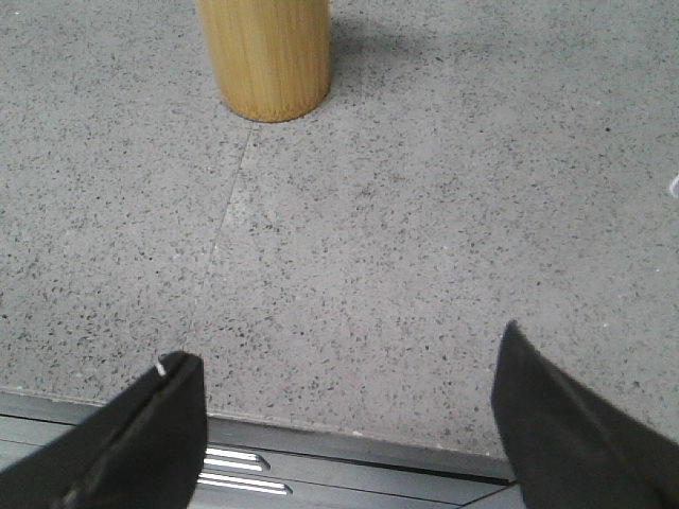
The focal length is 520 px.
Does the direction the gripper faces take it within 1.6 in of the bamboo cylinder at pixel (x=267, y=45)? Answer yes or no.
No
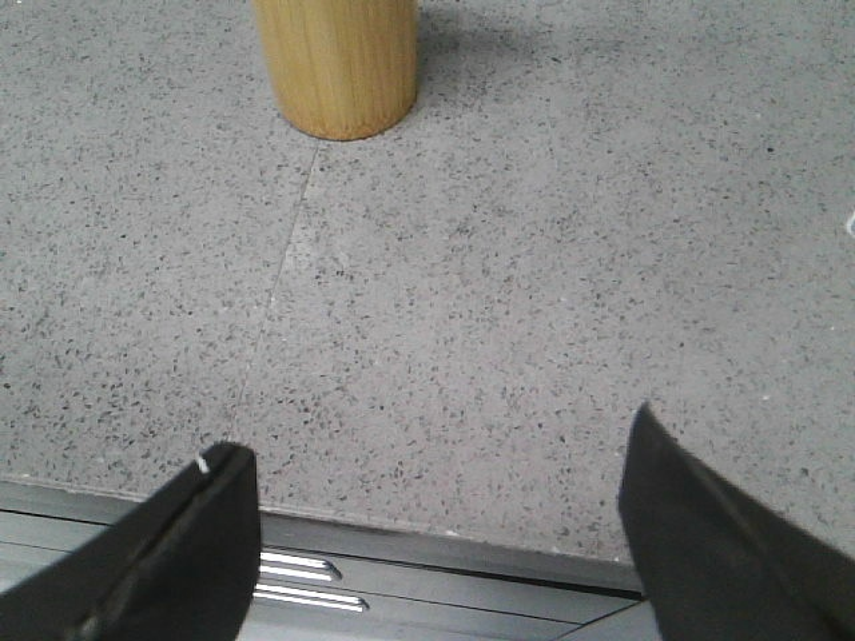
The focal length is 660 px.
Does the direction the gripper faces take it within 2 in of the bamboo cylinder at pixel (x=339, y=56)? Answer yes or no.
No
